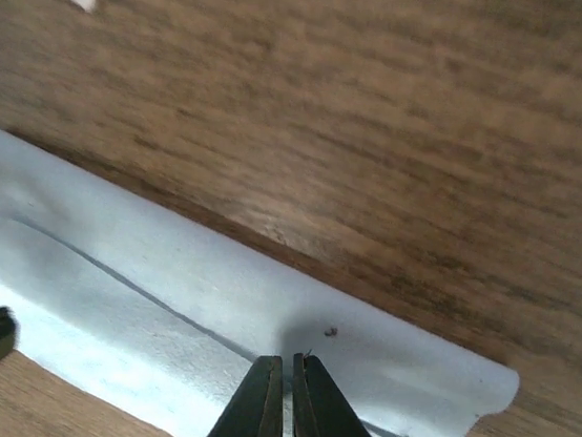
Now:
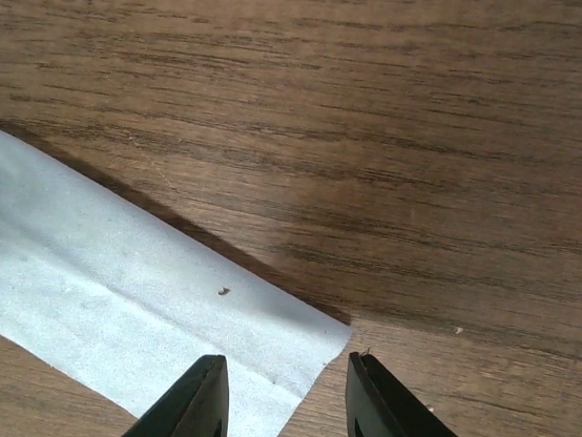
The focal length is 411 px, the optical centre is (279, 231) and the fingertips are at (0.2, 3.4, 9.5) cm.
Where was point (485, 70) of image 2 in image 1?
out of view
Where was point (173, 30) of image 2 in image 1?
[374, 116]
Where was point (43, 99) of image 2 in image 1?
[175, 152]
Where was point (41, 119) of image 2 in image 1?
[166, 174]
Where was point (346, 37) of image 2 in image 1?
out of view
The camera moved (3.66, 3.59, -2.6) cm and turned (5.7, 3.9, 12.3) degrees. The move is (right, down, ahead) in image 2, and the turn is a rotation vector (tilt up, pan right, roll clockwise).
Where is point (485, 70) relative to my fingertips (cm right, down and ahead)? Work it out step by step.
In image 1: out of view, so can't triangulate
Depth ≈ 9.8 cm
Right of the camera = (x − centre x) × depth / focal length = (485 − 279) × 9.8 / 411 = 4.9 cm
Down from the camera = (y − centre y) × depth / focal length = (70 − 231) × 9.8 / 411 = -3.8 cm
From the fingertips = (right, down, depth) − fingertips = (4.9, -3.8, 9.8) − (0.2, 3.4, 9.5) = (4.7, -7.2, 0.3) cm
Would the fingertips close on that exact spot? no
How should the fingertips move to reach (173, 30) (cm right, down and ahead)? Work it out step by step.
In image 1: (374, 116)
Lens distortion: small
Without the rotation = (374, 116) rotated by (-5.7, -3.9, -12.3) degrees = (322, 146)
Parallax in x = 322 − 173 = 149 px
Pixels from centre = 322 − 279 = 43 px
Depth = (focal length × move right − pixels from centre × move ahead) / parallax = (411 × 3.66 − 43 × (-2.6)) / 149 = (1504.26 − (-111.8)) / 149 = 1616.06 / 149 = 10.8 cm
Right of the camera = (x − centre x) × depth / focal length = (173 − 279) × 10.8 / 411 = -2.8 cm
Down from the camera = (y − centre y) × depth / focal length = (30 − 231) × 10.8 / 411 = -5.3 cm
From the fingertips = (right, down, depth) − fingertips = (-2.8, -5.3, 10.8) − (0.2, 3.4, 9.5) = (-3.0, -8.7, 1.3) cm
Would the fingertips close on that exact spot? no
